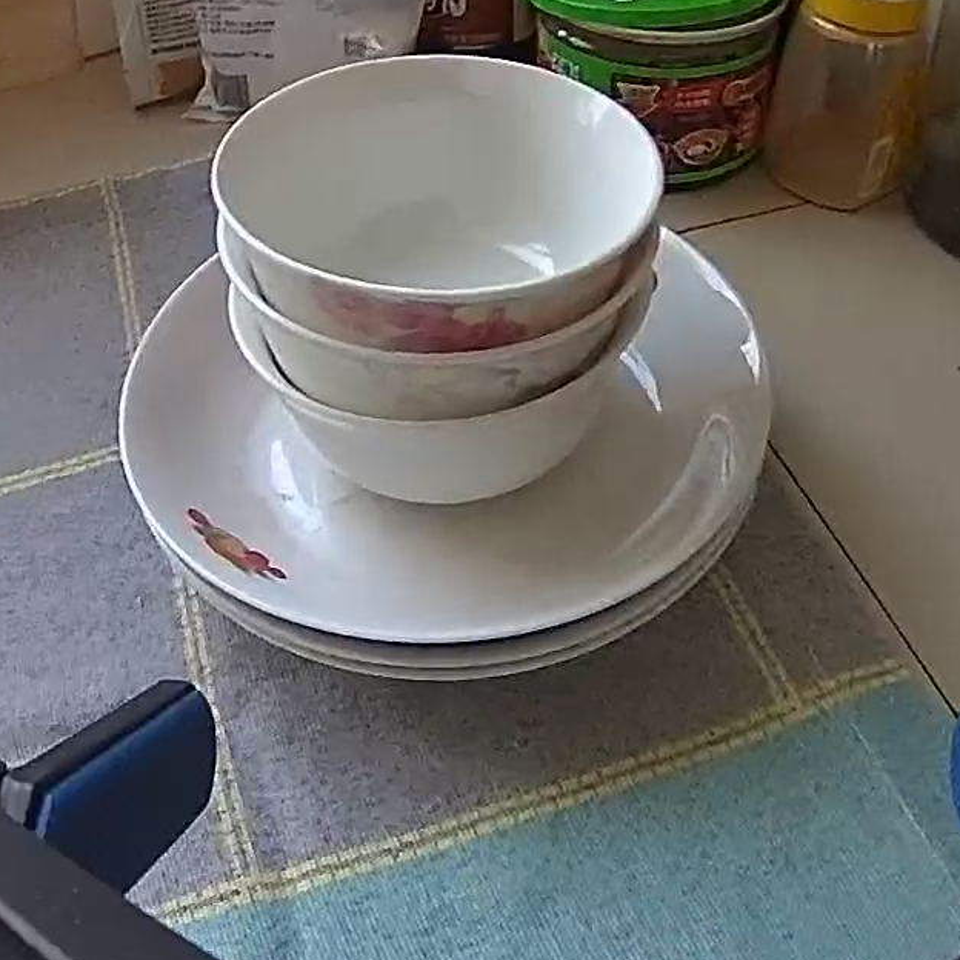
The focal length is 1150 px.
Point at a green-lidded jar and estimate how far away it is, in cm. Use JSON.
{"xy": [665, 16], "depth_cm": 39.3}
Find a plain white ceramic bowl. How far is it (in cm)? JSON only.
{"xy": [416, 202], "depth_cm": 31.0}
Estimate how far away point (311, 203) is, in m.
0.292
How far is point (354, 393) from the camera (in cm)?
26.0
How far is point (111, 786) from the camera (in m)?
0.107
